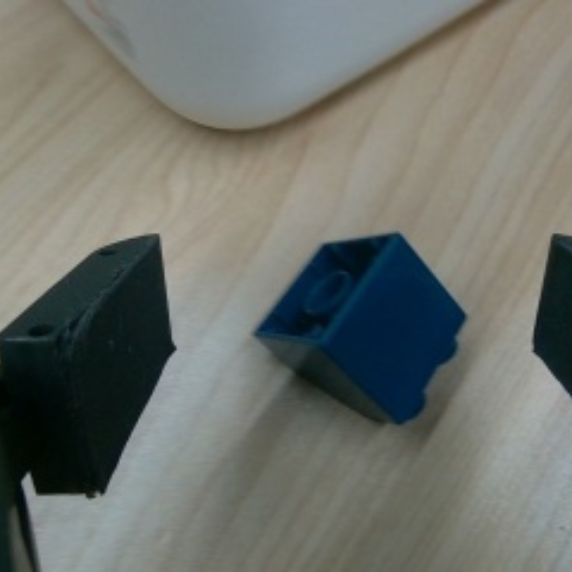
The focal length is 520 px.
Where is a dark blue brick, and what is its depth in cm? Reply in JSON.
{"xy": [368, 322], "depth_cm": 10.7}
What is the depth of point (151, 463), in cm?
12.2
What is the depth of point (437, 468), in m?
0.119
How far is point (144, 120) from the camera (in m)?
0.173
